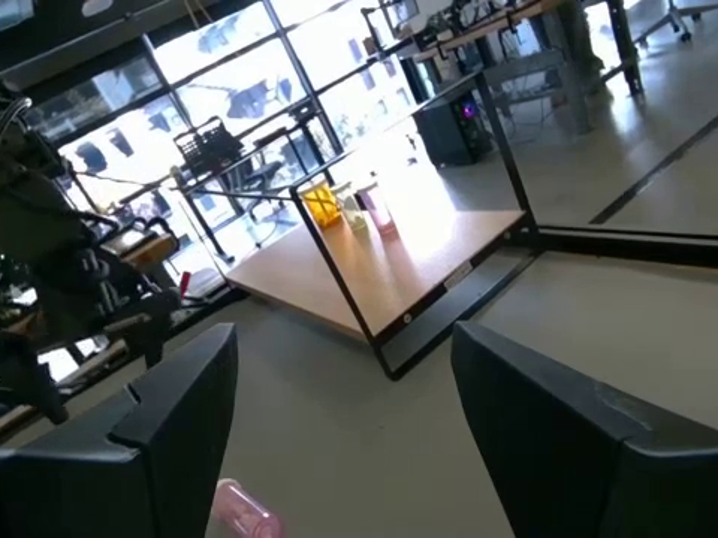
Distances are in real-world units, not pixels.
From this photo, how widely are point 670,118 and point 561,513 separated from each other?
10.269ft

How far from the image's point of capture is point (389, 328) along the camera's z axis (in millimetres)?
403

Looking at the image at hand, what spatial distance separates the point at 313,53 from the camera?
3258 mm

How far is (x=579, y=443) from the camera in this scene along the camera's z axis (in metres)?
0.070

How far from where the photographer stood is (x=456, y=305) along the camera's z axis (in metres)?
0.463

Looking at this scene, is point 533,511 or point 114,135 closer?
point 533,511

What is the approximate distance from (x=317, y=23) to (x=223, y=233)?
1.541 metres

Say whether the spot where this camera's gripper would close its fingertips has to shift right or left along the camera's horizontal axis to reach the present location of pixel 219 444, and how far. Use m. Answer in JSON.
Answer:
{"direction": "left", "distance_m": 0.025}

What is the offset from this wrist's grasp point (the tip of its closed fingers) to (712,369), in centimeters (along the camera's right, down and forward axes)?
(20.0, 3.9, 18.5)

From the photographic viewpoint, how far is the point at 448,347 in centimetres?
41.9

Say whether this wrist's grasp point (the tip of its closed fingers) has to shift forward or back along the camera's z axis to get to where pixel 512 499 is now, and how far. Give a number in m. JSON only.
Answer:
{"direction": "back", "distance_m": 0.022}

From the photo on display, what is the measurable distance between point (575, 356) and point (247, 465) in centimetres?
26.6

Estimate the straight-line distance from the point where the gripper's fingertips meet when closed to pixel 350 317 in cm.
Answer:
33.6

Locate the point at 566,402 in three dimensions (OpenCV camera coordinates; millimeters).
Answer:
(30, 19, 73)

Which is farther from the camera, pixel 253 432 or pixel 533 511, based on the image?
pixel 253 432

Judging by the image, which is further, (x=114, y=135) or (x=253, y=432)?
(x=114, y=135)

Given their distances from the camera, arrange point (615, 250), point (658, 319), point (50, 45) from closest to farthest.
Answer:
point (658, 319) → point (615, 250) → point (50, 45)

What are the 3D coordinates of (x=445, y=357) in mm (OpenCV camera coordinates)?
(69, 73, 407)

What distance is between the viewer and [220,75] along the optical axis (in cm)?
316.2

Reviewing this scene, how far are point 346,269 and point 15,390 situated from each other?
33.7cm

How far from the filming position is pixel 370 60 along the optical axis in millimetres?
3359

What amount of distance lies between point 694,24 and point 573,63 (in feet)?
5.183

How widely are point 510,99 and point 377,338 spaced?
352.4 centimetres

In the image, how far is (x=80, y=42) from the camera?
2.834 meters

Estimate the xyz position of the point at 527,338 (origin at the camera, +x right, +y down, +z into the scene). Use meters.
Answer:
(0.129, 0.054, 0.389)

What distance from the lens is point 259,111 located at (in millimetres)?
3278

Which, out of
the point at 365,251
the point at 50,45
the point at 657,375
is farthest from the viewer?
the point at 50,45
